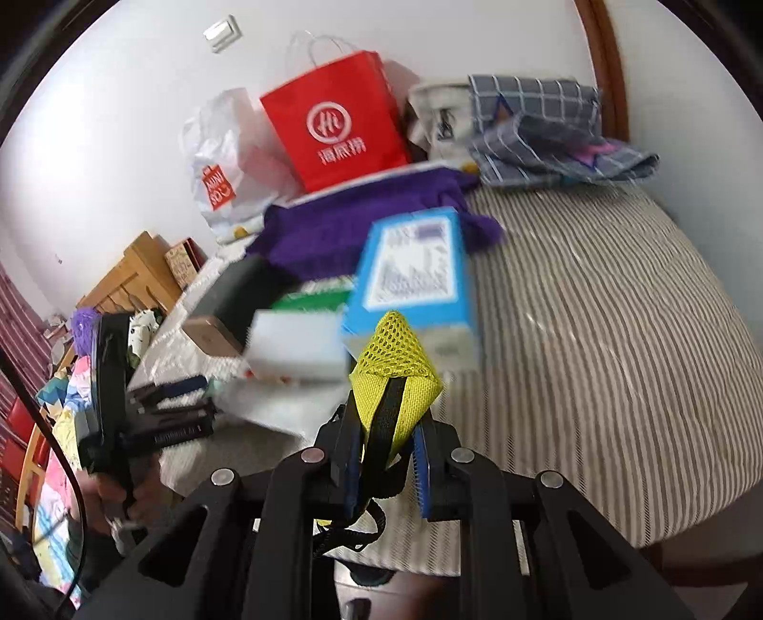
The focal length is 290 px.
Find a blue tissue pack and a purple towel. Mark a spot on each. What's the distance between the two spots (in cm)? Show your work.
Blue tissue pack: pixel (411, 270), depth: about 21.8 cm
Purple towel: pixel (316, 240), depth: about 44.1 cm
Gap across the image: about 16.0 cm
Depth gap = 44.1 - 21.8 = 22.3 cm
Straight-line distance = sqrt(gap across the image^2 + depth gap^2) = sqrt(16.0^2 + 22.3^2) = 27.4 cm
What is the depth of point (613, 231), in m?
0.264
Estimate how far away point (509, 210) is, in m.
0.349
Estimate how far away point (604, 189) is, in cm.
32.6
